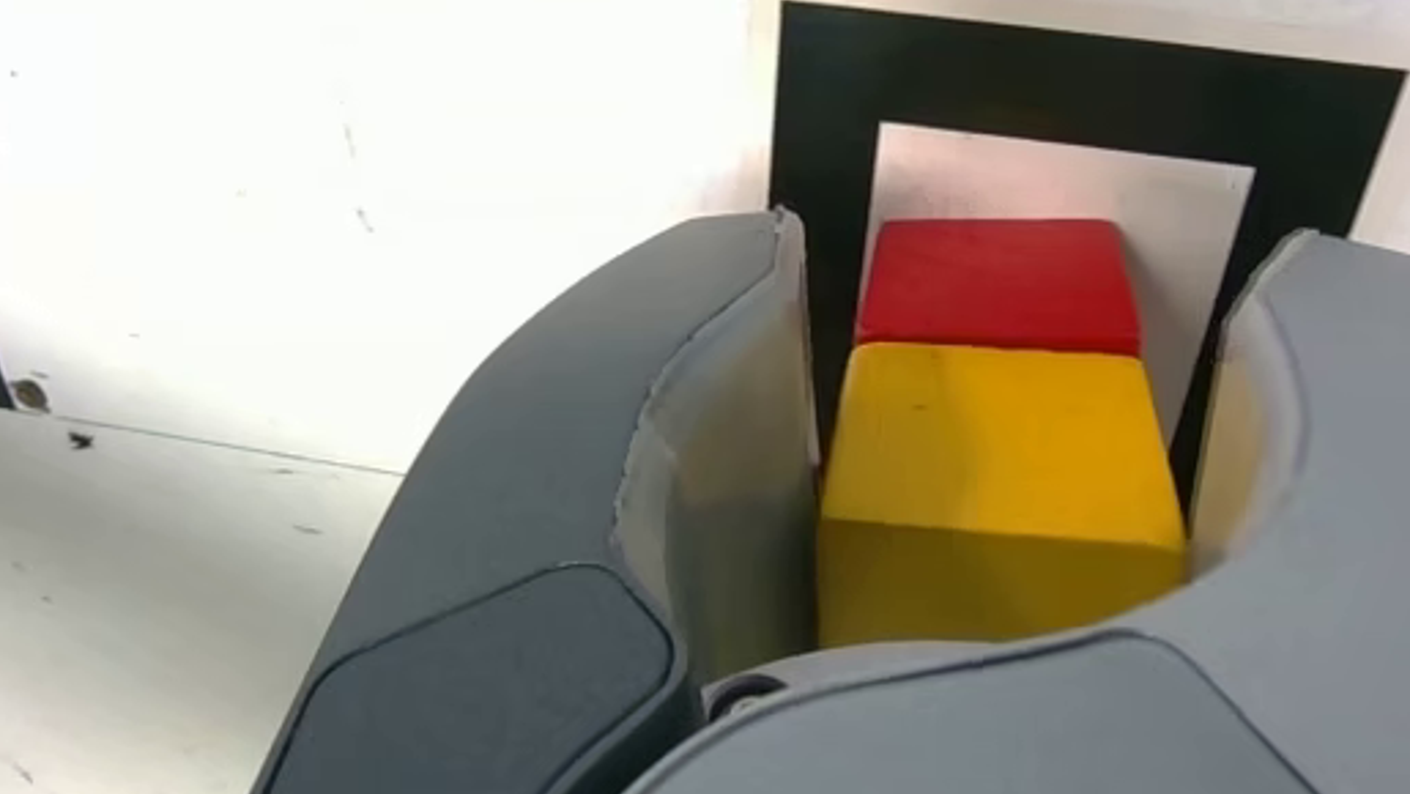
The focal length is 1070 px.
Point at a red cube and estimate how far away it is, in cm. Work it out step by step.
Location: (1044, 286)
Endpoints: (868, 277), (1130, 288)
Span in the image = √((1130 − 868)² + (288 − 277)²) = 262 px
True span ≈ 3.9 cm
Depth = focal length × true span / span in the image = 1070 × 3.9 / 262 = 15.9 cm
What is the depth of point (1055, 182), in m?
0.177
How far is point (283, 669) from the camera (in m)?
0.269
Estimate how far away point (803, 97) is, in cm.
17.6
